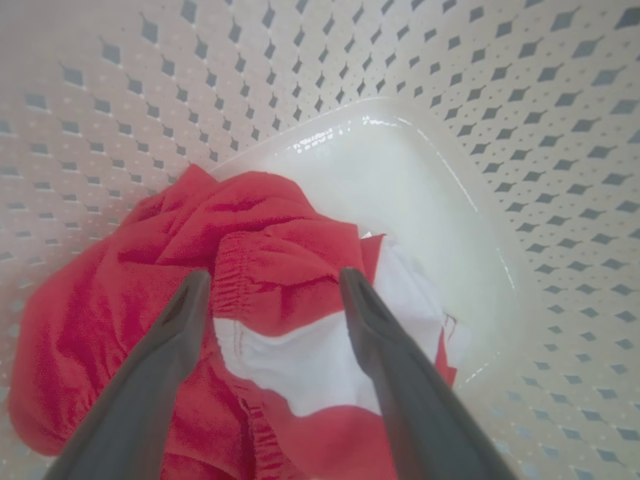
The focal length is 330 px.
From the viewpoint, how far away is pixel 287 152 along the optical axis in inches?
8.22

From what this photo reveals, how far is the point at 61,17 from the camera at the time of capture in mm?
82

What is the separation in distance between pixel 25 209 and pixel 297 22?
0.147 m

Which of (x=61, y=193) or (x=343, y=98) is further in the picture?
(x=343, y=98)

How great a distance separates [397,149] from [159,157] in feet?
0.453

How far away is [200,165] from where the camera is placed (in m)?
0.192

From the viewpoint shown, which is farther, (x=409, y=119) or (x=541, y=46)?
(x=409, y=119)

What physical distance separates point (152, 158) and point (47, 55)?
0.075 meters

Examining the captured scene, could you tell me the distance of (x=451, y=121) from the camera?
0.565ft

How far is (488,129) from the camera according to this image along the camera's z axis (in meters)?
0.158

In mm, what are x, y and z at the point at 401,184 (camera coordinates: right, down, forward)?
(50, -34, 209)

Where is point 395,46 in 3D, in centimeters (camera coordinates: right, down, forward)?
(3.5, -9.0, 15.7)

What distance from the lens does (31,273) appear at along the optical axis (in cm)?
16.1

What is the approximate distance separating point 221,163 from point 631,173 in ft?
0.624

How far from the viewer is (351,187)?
0.214 meters

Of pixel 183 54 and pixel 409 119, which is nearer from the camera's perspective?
pixel 183 54

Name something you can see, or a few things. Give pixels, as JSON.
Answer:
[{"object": "red garment", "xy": [266, 219]}]

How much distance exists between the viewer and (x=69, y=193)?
145 mm
